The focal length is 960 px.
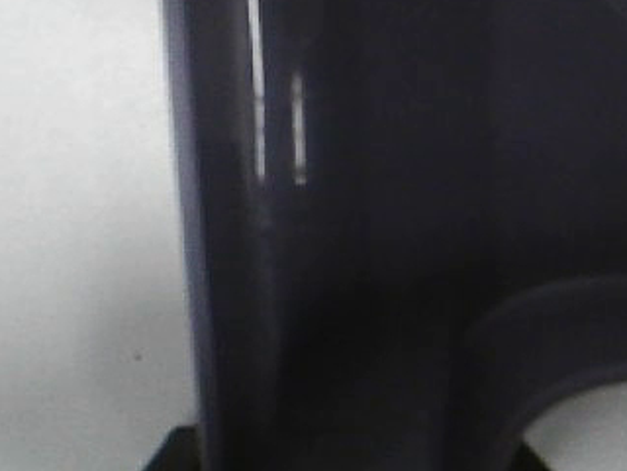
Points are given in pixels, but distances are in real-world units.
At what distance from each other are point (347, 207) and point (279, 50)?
21 millimetres

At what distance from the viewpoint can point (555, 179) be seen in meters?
0.119

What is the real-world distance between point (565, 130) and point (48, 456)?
80 mm

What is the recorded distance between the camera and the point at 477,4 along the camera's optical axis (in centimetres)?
11.5

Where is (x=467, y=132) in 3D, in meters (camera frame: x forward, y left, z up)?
(0.118, -0.019, 0.013)

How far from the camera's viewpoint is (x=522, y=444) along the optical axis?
110mm

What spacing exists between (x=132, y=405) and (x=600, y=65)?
0.074 metres

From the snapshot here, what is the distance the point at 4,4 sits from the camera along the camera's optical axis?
0.115 metres

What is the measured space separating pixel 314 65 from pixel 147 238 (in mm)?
31

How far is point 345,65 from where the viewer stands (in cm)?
11.6

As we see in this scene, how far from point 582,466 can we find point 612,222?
0.114 ft

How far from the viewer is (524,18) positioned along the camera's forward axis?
115mm

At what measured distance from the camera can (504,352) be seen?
4.86 inches

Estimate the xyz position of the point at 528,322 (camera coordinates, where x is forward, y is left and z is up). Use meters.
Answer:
(0.123, -0.027, -0.011)

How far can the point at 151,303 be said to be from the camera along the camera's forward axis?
0.415ft

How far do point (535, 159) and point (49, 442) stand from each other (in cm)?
7.4

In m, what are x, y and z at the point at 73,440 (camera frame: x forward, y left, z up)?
(0.131, 0.032, -0.028)

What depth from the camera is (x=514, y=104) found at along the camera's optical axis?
117 mm
